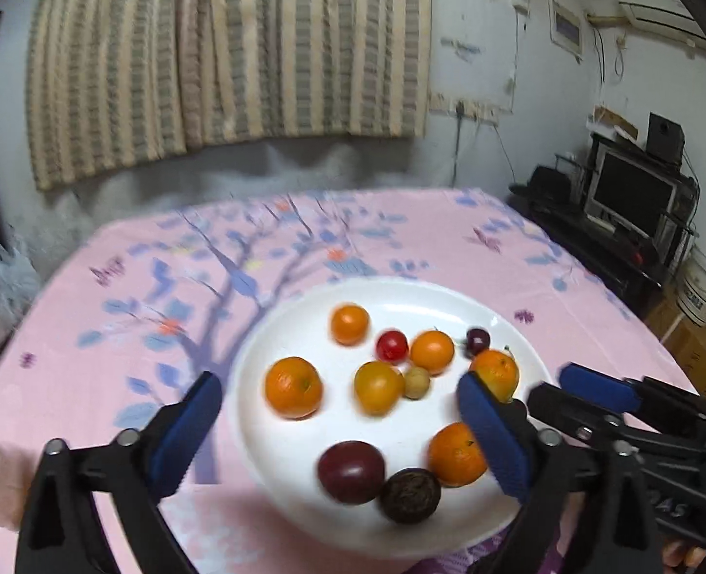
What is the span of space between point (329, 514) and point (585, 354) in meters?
0.311

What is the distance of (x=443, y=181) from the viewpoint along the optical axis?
1.113m

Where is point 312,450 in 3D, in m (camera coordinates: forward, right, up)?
(0.184, -0.027, -0.113)

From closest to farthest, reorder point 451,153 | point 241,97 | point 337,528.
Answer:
1. point 337,528
2. point 241,97
3. point 451,153

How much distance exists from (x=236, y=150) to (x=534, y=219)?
117.5 cm

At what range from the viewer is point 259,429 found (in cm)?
18.1

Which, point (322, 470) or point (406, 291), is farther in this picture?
point (406, 291)

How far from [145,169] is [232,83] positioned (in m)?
0.430

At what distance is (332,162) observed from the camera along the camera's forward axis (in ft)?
3.238

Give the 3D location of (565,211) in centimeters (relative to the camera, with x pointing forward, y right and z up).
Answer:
(92.4, 82.8, 29.4)

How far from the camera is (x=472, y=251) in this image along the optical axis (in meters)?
0.442

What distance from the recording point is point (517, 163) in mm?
1124

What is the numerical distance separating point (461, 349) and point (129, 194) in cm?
112.5

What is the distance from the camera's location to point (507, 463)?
0.067m

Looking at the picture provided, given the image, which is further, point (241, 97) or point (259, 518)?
point (241, 97)

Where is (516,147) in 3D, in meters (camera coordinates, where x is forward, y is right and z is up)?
(1.090, 0.736, 0.620)

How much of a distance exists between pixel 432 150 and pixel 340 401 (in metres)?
1.066

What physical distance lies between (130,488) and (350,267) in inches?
13.72

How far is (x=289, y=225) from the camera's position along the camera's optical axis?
467 mm

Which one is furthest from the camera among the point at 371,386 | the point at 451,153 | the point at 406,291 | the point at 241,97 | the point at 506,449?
the point at 451,153

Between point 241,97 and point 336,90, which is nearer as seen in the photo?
point 241,97

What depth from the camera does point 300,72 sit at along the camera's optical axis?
2.317 ft

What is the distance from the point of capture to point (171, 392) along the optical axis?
0.697 feet
